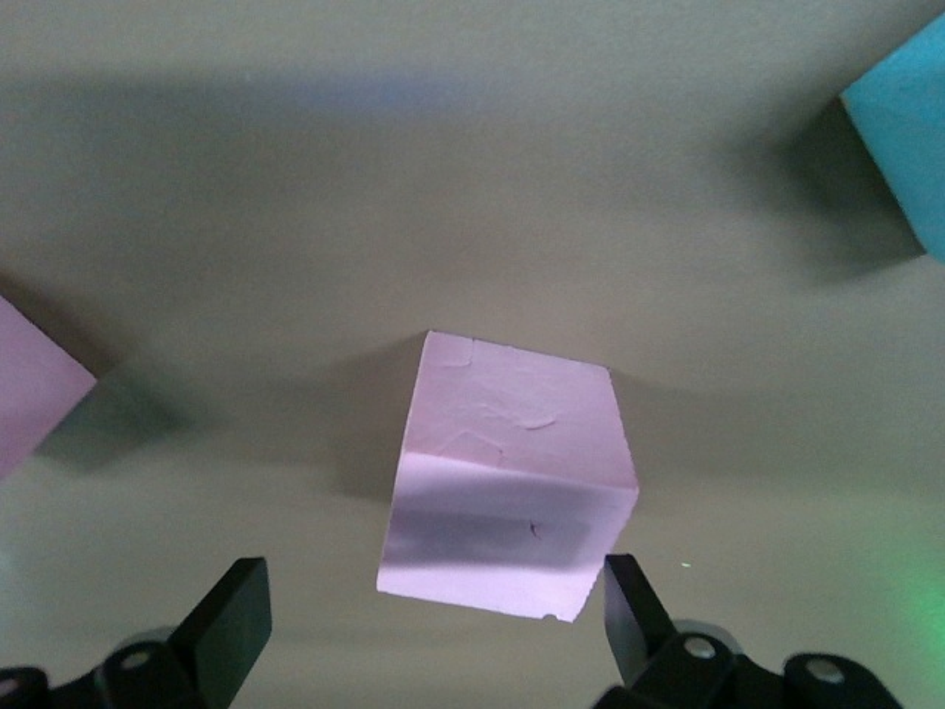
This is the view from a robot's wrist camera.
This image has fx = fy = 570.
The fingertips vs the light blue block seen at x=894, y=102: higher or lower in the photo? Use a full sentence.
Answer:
In the photo, the fingertips appear lower than the light blue block seen at x=894, y=102.
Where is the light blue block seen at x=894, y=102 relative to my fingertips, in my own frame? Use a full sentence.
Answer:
Relative to the jaws and in their own frame, the light blue block seen at x=894, y=102 is 0.106 m to the right, 0.121 m up and 0.022 m back.
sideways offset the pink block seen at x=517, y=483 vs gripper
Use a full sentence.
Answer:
To be in line with the pink block seen at x=517, y=483, the fingertips should slide 0.021 m to the right.
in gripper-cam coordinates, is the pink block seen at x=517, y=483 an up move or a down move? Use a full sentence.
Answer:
To be aimed dead at the pink block seen at x=517, y=483, I should move in my camera view up.
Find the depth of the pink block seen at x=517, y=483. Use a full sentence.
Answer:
Looking through the camera, the pink block seen at x=517, y=483 is about 0.143 m away.
